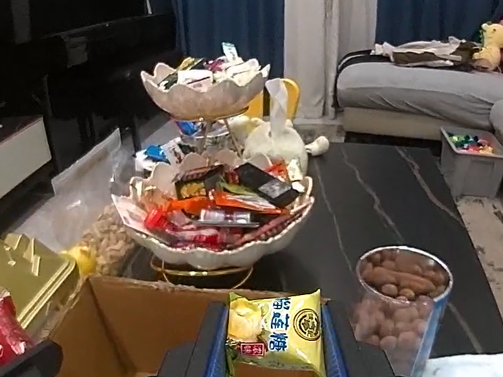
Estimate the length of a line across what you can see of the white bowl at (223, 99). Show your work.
Physical size ≈ 16.7 cm
Edges: (146, 90), (261, 93)
Size in pixels = √((261 - 146)² + (93 - 90)²) = 115 px
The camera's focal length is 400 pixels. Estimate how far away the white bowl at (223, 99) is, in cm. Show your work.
Depth = focal length × physical size / size in pixels = 400 × 16.7 / 115 = 58.1 cm
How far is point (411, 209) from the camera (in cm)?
74.9
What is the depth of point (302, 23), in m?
2.310
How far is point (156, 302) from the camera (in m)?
0.345
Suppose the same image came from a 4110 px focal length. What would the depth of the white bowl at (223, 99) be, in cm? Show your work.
Depth = focal length × physical size / size in pixels = 4110 × 16.7 / 115 = 596.8 cm
